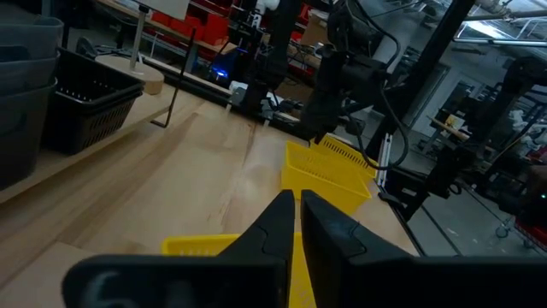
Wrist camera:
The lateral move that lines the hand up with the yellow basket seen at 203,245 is 7.1 cm to the left.
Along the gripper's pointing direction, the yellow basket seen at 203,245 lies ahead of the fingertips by 9.5 cm.
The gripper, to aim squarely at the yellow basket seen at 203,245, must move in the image down.
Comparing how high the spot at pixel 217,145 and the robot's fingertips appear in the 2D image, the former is higher.
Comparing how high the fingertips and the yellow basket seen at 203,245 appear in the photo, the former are higher.
